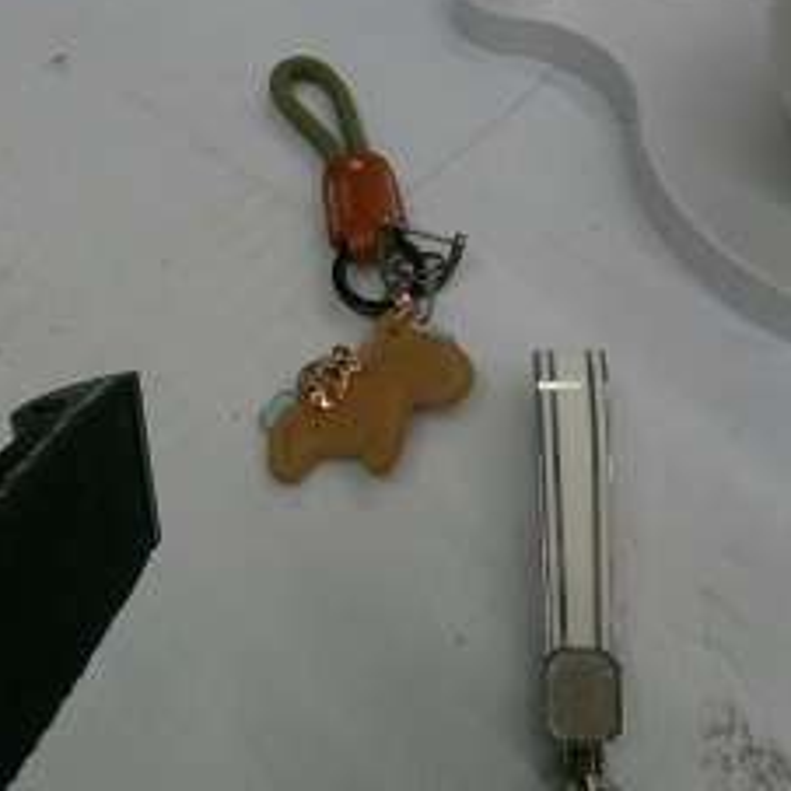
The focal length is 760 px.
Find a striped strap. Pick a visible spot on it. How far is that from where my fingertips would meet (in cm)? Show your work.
Where the fingertips would meet: pixel (486, 414), depth ≈ 11.2 cm
Striped strap: pixel (572, 505), depth ≈ 17.8 cm
Ahead = object depth − fingertip depth = 17.8 − 11.2 = 6.6 cm
Right of the fingertips ≈ 2.5 cm
Down from the fingertips ≈ 2.5 cm
Straight-line distance = √(ahead² + right² + down²) = √(6.6² + 2.5² + 2.5²) = 7.5 cm
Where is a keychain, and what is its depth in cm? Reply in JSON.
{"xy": [372, 327], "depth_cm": 21.7}
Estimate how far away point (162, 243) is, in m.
0.242
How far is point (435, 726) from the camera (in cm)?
15.9
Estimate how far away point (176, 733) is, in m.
0.162
